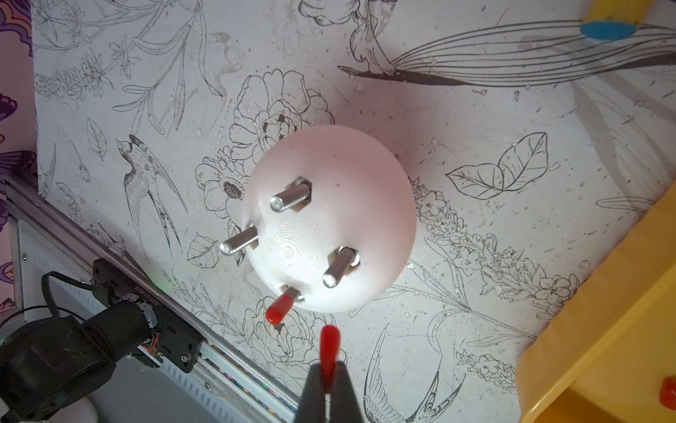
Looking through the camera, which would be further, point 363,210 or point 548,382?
point 548,382

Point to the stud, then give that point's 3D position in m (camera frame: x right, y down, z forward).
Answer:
(291,195), at (-0.023, -0.007, 0.134)

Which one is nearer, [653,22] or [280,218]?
[280,218]

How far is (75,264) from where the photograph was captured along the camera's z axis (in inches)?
16.61

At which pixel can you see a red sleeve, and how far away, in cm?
[279,310], 14.3 cm

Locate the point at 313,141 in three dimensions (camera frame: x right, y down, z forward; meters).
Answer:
(-0.015, -0.037, 0.159)

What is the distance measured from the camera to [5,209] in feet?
1.46

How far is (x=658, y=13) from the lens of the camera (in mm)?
170

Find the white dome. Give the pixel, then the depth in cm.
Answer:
(329, 217), 14.0 cm

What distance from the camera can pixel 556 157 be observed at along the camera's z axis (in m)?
0.20

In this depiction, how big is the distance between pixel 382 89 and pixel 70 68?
0.38 meters

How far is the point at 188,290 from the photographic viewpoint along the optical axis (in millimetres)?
356

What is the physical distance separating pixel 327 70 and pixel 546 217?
196 millimetres

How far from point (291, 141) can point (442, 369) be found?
24.0 cm

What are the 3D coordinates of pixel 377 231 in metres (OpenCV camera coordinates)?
(0.020, 0.010, 0.148)

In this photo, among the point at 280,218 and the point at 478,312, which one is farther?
the point at 478,312

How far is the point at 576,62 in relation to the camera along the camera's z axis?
18.6cm

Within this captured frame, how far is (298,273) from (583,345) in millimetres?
174

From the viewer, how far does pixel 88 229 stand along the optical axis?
0.39 m

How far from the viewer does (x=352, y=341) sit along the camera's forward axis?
0.29 meters
